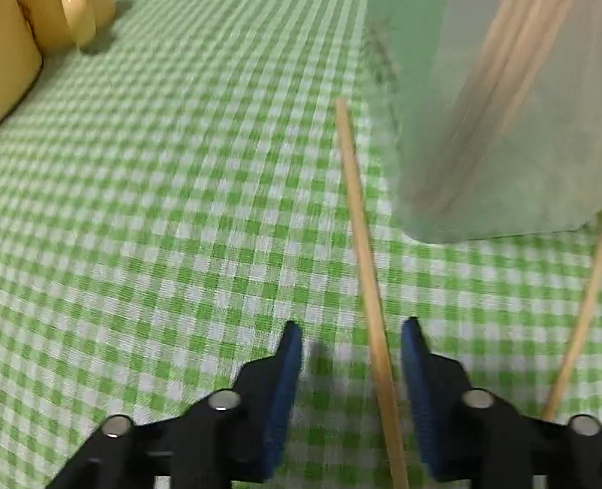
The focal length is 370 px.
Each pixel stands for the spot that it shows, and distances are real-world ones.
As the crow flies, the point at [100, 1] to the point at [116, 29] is 0.036 m.
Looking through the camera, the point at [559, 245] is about 0.167 m away.
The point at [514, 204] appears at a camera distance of 0.142 m.
